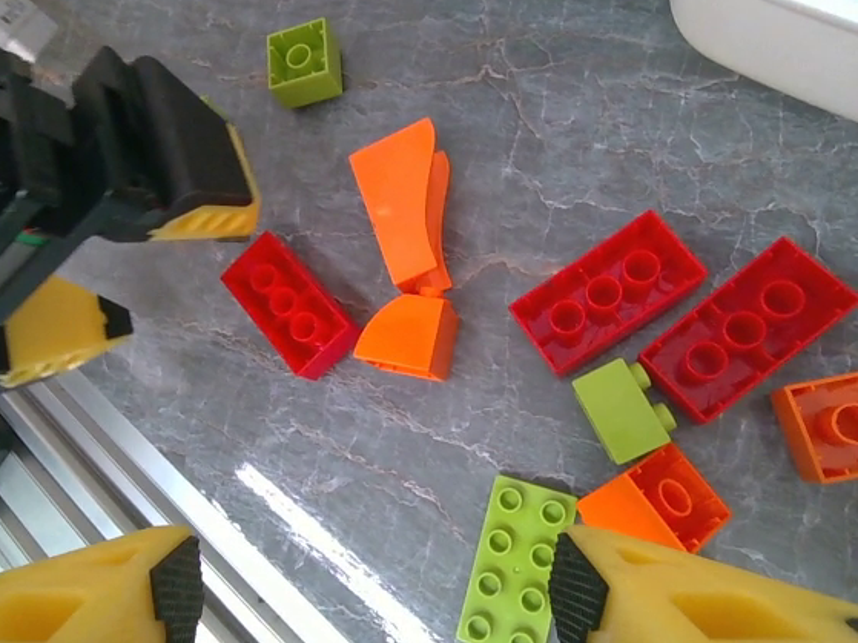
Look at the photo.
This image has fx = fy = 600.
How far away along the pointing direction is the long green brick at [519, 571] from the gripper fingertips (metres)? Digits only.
0.090
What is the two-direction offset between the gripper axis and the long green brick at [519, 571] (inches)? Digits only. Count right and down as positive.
2.1, 4.1
